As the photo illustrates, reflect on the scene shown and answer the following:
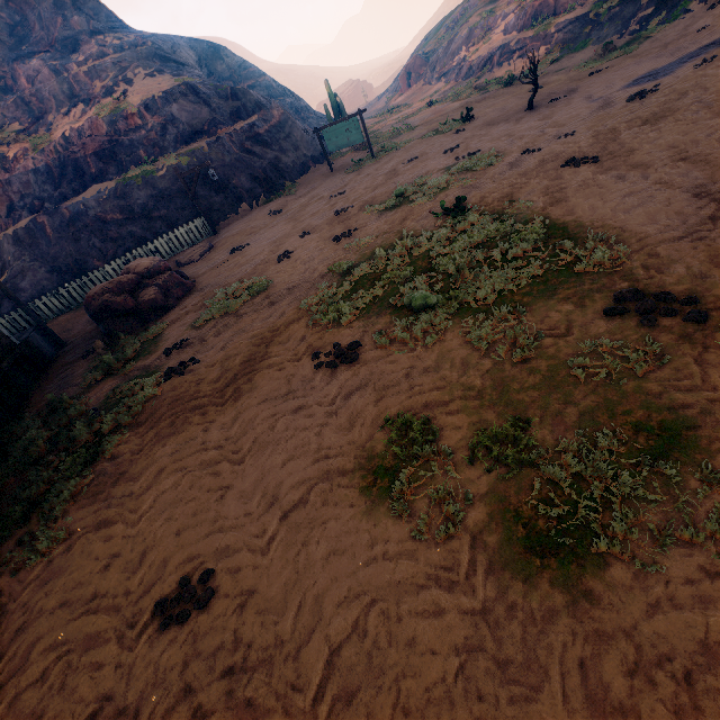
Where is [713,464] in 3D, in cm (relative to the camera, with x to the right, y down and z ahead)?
(273, 80, 278)

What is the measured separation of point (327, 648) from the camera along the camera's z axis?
2.76 metres

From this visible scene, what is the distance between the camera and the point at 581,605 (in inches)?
95.7

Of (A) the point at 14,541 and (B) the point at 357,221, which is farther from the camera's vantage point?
(B) the point at 357,221

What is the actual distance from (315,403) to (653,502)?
148 inches

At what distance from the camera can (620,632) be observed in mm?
2264

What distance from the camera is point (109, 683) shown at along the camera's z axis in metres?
3.16

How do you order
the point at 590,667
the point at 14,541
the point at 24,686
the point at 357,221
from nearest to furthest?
the point at 590,667, the point at 24,686, the point at 14,541, the point at 357,221

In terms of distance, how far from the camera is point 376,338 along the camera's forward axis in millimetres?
5551

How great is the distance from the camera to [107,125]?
2080cm

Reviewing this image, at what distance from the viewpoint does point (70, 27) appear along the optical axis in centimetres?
3027

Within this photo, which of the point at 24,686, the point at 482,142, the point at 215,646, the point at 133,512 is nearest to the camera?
the point at 215,646

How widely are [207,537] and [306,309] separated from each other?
462 cm

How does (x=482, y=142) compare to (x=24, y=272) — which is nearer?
(x=482, y=142)

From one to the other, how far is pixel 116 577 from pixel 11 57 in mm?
44672

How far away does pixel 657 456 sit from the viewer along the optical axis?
9.68ft

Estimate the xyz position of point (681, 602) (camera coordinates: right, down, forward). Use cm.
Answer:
(202, 153, 227)

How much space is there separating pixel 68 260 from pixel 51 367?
33.2ft

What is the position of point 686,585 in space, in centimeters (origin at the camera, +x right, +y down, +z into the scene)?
(210, 145, 231)

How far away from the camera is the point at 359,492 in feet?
12.2

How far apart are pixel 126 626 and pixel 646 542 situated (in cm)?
458

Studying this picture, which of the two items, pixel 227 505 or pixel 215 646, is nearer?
pixel 215 646

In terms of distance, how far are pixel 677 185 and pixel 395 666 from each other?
26.5 ft
